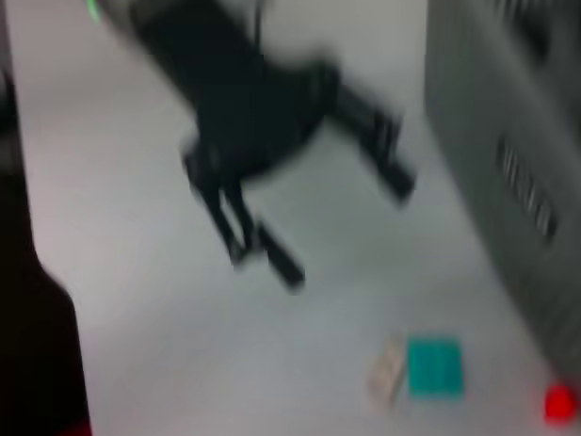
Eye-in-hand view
**Question:** How far does point column 535, row 87 lie from the point of view of this shot? (Unit: metres)
**Answer:** 0.254 m

**Question:** Point column 197, row 422 vs point column 62, row 123, which is nearer the lens?
**Answer:** Point column 197, row 422

**Question:** the depth at point column 522, row 244? (Unit: metres)
**Answer:** 0.318 m

